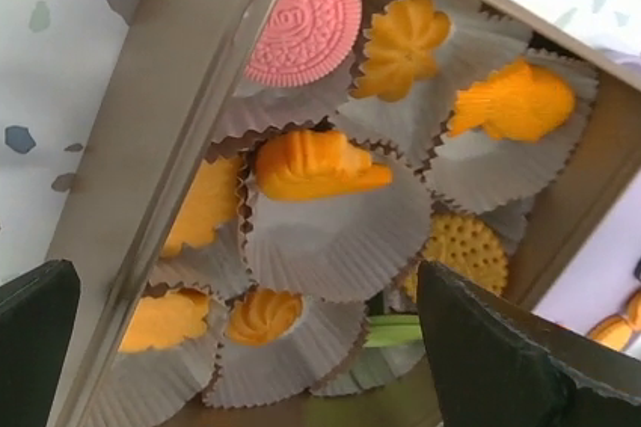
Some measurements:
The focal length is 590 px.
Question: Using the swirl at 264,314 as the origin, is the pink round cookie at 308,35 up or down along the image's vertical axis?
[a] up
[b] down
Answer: a

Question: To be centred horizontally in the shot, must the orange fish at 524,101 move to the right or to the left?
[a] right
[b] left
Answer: b

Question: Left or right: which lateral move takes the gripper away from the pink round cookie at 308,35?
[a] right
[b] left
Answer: b

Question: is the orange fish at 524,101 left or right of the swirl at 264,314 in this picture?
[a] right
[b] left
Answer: a

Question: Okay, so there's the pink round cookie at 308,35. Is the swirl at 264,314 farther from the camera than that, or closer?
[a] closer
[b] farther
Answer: b

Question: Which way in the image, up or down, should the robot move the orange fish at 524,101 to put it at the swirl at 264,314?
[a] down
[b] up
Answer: a

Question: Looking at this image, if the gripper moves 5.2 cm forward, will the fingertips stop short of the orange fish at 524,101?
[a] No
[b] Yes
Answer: b

